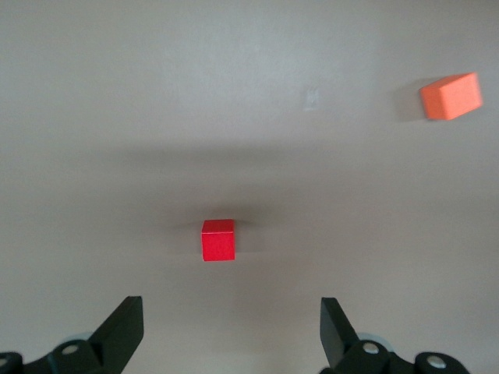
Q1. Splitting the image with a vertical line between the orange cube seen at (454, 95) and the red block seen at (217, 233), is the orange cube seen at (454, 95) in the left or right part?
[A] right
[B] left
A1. [A] right

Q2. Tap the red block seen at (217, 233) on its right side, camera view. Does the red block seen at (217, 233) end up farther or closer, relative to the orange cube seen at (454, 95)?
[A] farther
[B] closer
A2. [A] farther

